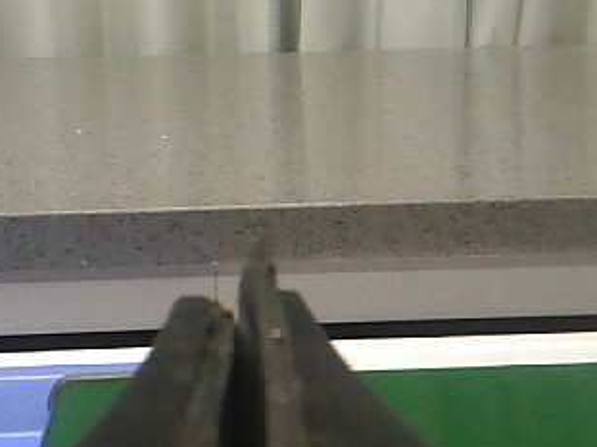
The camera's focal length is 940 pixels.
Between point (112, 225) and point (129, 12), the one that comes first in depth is point (112, 225).
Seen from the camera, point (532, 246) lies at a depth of 63 centimeters.
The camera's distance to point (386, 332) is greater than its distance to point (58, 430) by 24 centimeters.
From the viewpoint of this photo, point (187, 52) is 122 centimeters away.
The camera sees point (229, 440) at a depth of 11 centimeters.
